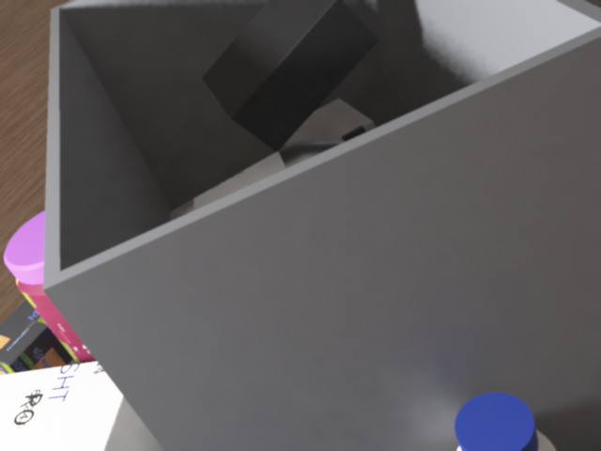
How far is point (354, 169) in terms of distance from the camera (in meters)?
0.230

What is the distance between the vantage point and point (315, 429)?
0.952 feet

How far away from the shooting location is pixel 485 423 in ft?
0.927

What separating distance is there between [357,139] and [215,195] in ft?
0.614

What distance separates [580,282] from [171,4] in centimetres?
32.0

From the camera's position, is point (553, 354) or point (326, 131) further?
point (326, 131)

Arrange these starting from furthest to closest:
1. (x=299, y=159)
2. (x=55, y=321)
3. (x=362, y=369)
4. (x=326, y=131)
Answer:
(x=326, y=131) > (x=55, y=321) > (x=299, y=159) > (x=362, y=369)

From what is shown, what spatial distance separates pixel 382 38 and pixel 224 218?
319 millimetres

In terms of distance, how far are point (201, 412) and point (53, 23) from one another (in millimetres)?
280

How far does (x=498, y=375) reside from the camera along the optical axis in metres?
0.303

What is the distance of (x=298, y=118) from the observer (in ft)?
1.330

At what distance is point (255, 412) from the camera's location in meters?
0.276

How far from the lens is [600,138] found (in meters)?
0.251

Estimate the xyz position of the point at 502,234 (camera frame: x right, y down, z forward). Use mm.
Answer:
(72, 3, 262)

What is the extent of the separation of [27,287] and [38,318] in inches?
4.16

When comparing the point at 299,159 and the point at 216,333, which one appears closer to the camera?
the point at 216,333

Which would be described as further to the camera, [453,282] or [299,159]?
[299,159]

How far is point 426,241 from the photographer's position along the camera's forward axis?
0.254 meters

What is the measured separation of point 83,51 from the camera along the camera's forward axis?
0.479 meters

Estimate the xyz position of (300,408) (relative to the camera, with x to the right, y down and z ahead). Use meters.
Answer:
(0.000, 0.070, 0.281)

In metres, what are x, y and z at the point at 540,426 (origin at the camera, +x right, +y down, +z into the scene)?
(0.108, 0.090, 0.330)

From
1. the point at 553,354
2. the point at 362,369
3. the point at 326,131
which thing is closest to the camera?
the point at 362,369

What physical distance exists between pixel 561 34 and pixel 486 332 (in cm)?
11.5
